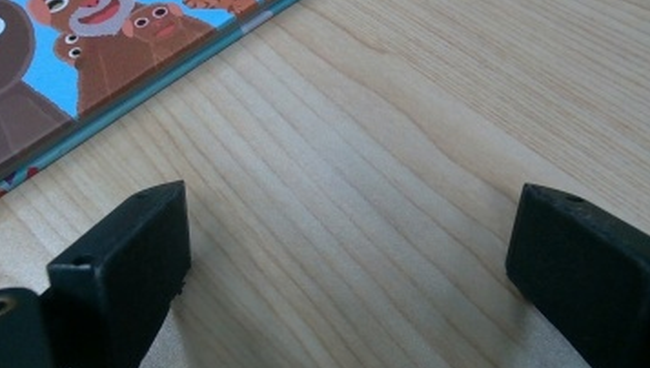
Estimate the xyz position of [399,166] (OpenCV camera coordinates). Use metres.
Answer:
(0.021, -0.005, 0.115)

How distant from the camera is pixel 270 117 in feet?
0.40

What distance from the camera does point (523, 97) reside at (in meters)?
0.13

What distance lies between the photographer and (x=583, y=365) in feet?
0.30

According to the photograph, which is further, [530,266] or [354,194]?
[354,194]

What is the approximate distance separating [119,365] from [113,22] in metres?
0.11

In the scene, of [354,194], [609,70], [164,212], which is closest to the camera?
[164,212]

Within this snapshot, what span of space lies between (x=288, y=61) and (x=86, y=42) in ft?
0.21

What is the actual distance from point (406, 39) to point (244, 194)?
79 mm

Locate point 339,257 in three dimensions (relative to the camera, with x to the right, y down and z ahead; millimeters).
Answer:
(4, 19, 102)

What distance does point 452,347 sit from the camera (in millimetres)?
93

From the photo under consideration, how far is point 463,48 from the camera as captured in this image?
0.453ft

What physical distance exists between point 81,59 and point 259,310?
0.308ft

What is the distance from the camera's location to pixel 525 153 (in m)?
0.12

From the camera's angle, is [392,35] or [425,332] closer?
[425,332]

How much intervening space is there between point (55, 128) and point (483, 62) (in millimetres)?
134

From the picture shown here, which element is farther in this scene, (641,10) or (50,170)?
(641,10)

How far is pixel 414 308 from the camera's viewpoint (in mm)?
97

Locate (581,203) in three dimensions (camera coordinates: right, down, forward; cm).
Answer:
(5.0, 0.4, 7.9)

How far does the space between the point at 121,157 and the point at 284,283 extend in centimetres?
6.2

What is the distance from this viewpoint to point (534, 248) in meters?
0.08

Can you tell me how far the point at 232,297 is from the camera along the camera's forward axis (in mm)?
96

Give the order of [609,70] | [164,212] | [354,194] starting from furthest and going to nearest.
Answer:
[609,70] > [354,194] > [164,212]
